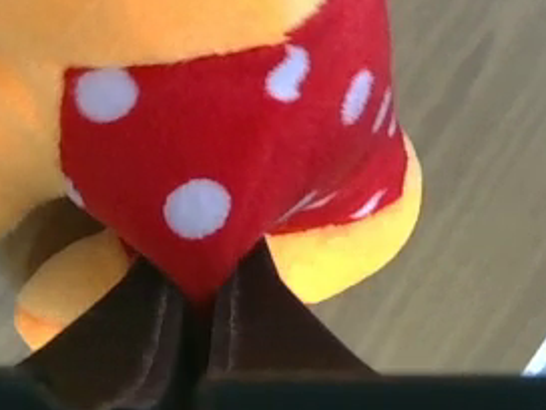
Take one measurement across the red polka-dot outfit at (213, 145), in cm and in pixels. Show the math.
Real size ≈ 4.9 cm
Opposite edges: (90, 212), (390, 50)
Apparent size = sqrt((390 - 90)^2 + (212 - 50)^2) = 341 px
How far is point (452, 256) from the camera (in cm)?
25.3
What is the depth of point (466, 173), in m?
0.243
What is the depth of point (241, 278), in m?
0.109
